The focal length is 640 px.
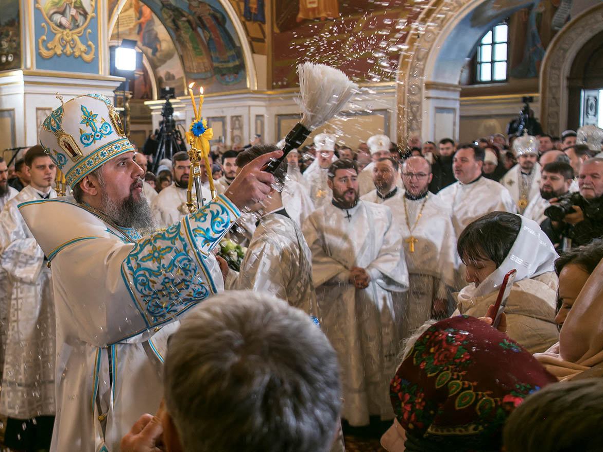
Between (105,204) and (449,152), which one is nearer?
(105,204)

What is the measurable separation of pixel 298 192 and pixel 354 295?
2.35 m

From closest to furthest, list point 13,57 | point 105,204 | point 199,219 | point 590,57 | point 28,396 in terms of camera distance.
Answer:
point 199,219
point 105,204
point 28,396
point 13,57
point 590,57

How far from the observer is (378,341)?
423cm

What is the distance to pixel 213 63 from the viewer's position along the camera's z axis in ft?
44.2

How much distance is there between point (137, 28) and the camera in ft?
66.5

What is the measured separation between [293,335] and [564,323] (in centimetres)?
88

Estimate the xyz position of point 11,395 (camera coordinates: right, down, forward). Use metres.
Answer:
(-1.83, 1.07, 4.04)

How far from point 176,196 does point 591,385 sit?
533 centimetres

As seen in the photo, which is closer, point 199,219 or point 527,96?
point 199,219

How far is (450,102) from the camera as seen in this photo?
11.7 metres

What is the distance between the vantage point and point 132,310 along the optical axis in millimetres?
1747

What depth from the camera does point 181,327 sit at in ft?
2.98

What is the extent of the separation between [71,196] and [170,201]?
3709 millimetres

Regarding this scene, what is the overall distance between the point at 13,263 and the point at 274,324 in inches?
145

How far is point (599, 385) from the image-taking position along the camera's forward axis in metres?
0.77

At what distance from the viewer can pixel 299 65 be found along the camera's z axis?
198cm

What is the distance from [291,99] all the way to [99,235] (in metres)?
11.7

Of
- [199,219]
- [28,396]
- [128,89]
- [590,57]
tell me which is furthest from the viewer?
[128,89]

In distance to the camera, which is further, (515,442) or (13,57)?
(13,57)

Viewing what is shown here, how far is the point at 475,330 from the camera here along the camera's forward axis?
1.17 metres

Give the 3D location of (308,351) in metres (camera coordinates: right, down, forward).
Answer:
(0.01, 0.17, 0.87)

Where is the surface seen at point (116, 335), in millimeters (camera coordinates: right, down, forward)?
(-523, 310, 1809)
